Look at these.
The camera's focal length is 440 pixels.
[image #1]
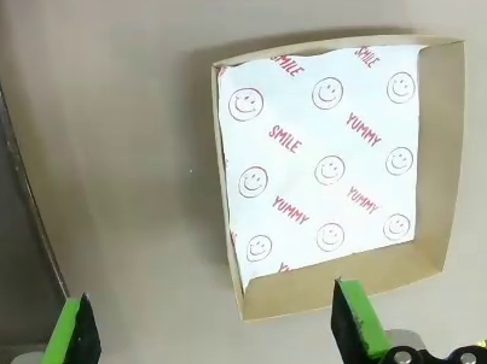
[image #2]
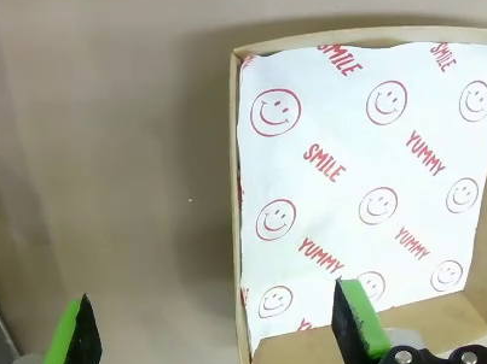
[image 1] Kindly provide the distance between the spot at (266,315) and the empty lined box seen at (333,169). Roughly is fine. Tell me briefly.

I'd say 4in.

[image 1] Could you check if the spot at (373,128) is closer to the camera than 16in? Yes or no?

Yes.

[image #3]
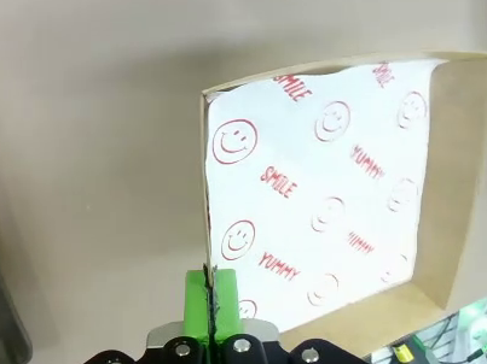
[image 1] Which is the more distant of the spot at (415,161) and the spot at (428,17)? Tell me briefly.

The spot at (415,161), it's more distant.

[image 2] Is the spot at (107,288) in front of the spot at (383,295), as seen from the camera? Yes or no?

Yes.

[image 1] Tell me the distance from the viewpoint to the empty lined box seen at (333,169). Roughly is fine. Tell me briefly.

It's roughly 10in from the lens.

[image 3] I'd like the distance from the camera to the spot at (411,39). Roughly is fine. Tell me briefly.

Roughly 13in from the viewpoint.

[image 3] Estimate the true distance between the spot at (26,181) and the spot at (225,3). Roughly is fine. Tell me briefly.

Roughly 8in.

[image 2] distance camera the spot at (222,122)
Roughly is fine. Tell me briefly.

Approximately 6in.

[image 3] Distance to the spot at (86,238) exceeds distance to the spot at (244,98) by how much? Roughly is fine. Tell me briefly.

Close to 7in.

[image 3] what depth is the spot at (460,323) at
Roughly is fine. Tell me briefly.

It's 26in away.

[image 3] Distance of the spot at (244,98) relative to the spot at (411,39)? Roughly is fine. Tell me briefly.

I'd say 10in.

